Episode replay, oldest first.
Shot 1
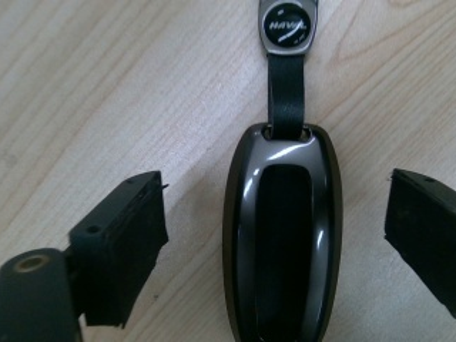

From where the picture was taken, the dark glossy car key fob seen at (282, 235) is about 4.1 in away.
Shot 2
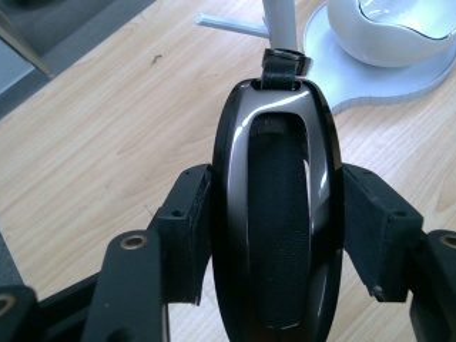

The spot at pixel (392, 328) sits 9.6 in from the camera.
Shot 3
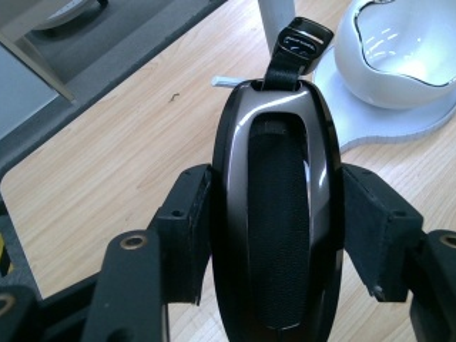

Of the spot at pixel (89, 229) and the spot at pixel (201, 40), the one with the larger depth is the spot at pixel (201, 40).
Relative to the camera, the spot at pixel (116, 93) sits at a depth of 19.3 in.
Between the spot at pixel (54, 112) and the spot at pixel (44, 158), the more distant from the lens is the spot at pixel (54, 112).
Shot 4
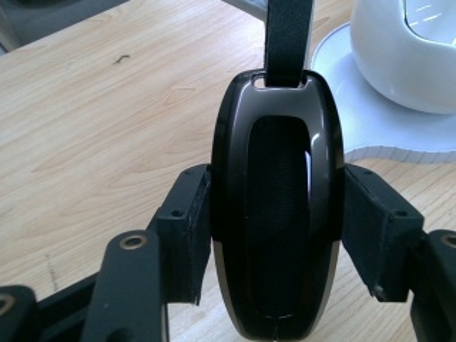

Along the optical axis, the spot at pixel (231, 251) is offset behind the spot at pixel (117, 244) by 1.0 in.
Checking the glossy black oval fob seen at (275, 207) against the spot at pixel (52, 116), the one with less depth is the glossy black oval fob seen at (275, 207).
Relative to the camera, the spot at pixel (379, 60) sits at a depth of 8.0 in.
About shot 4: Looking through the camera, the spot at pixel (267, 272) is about 3.7 in away.
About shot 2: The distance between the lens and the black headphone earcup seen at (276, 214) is 3.7 in.
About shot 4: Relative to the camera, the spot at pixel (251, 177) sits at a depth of 3.7 in.
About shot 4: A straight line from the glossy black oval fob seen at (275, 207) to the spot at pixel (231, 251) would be 0.8 in long.
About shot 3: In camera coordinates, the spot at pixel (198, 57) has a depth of 18.8 in.
